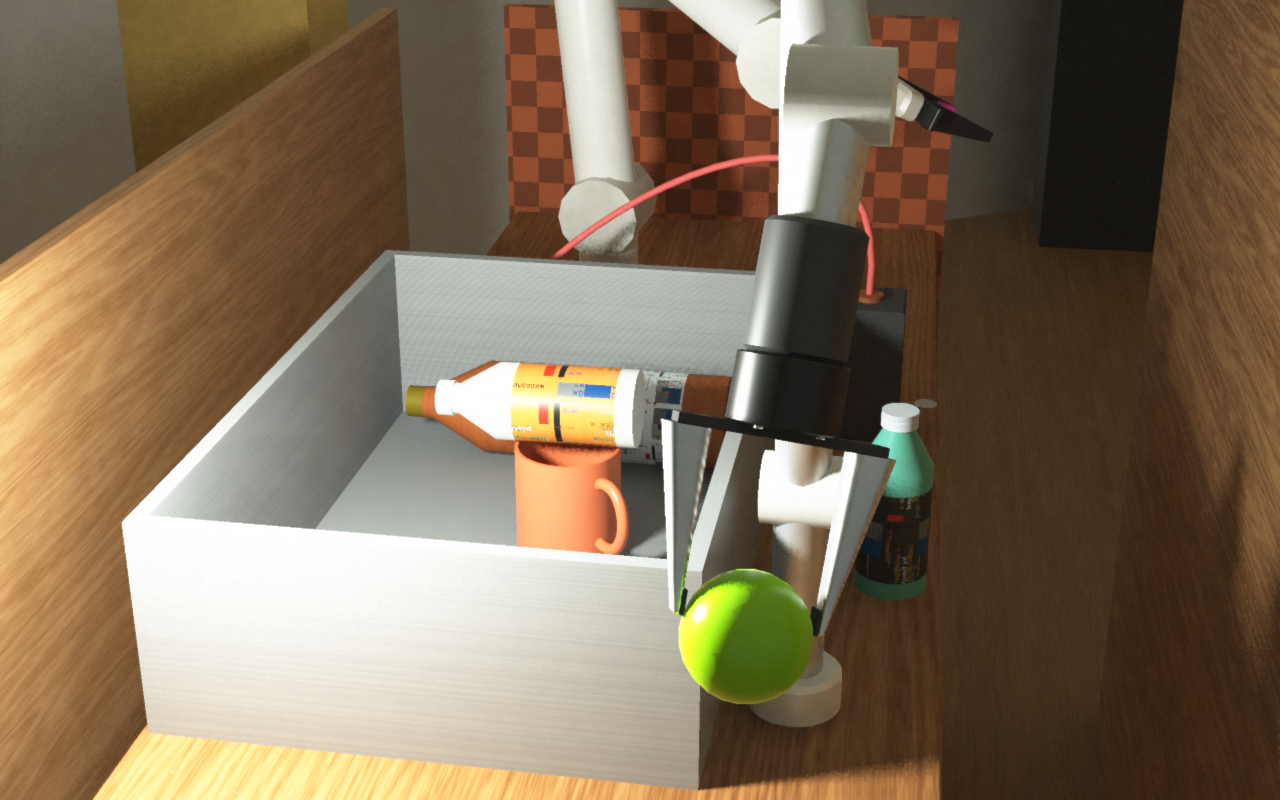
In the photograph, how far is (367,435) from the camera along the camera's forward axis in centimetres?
170.0

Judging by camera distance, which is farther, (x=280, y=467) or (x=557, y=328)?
(x=557, y=328)

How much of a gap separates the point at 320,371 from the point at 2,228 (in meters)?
2.560

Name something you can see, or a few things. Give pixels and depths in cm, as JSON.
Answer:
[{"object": "bottle", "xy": [899, 513], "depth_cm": 143.0}]

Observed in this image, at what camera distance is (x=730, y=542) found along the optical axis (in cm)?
132.0

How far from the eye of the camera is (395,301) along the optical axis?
175.9cm

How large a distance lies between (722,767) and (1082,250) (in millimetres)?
3669

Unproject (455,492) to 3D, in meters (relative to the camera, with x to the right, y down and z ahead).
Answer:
(-0.170, 0.085, 1.638)

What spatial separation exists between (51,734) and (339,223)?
0.865 meters

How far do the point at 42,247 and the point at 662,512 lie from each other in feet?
1.887

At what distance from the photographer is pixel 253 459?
141.3 centimetres

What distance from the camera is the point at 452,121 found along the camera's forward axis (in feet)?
13.769

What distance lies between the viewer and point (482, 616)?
119.5 cm

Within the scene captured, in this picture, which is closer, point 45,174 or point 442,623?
point 442,623

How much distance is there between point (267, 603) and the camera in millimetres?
1221

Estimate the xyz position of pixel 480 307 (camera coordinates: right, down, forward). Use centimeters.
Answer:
(-15.7, -9.1, 175.2)

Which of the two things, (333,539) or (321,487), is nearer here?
(333,539)

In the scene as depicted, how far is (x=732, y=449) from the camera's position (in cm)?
132.7
